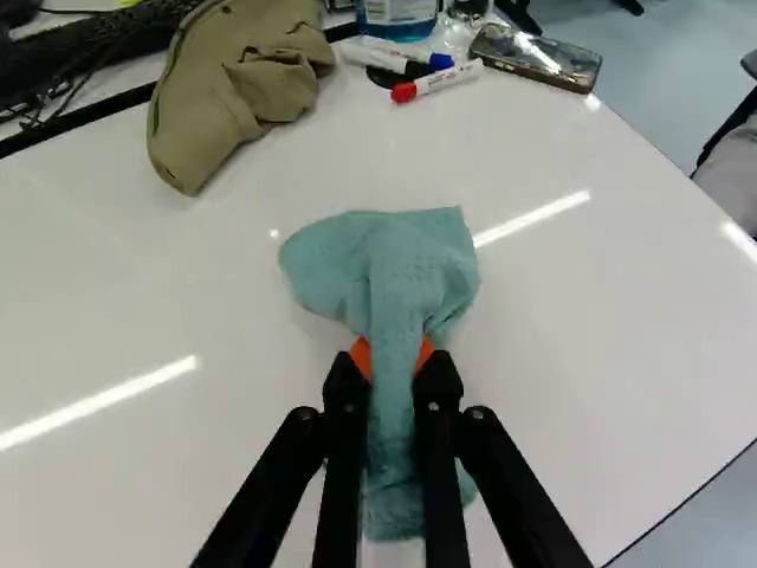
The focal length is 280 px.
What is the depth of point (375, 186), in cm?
28.8
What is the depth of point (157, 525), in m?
0.180
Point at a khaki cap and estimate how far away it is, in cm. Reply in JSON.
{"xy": [241, 78], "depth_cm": 29.3}
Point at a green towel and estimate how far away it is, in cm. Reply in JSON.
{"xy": [396, 278], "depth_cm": 14.2}
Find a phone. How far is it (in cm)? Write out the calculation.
Position in the image: (538, 59)
Edge pixels: (474, 39), (597, 75)
Span in the image = √((597 - 474)² + (75 - 39)²) = 128 px
Physical span ≈ 16.0 cm
Depth = focal length × physical span / span in the image = 280 × 16.0 / 128 = 35.0 cm
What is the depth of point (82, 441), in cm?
19.9
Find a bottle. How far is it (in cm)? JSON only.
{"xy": [399, 15], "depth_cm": 35.0}
